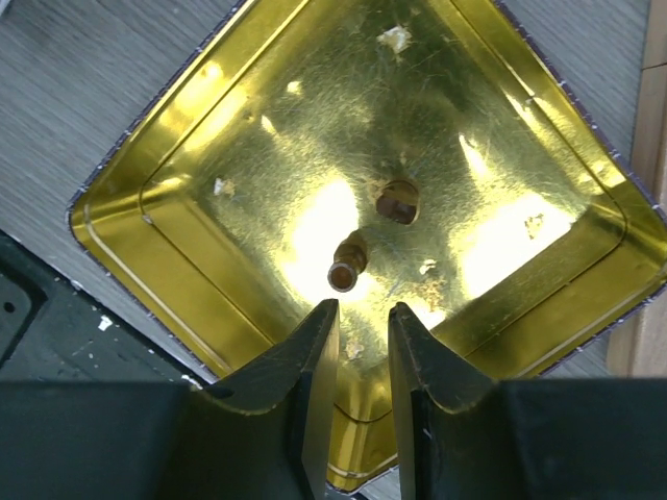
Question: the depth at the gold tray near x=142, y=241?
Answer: 211 mm

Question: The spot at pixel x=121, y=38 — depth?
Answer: 212 mm

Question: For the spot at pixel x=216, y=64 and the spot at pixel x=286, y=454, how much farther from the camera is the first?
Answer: 115 mm

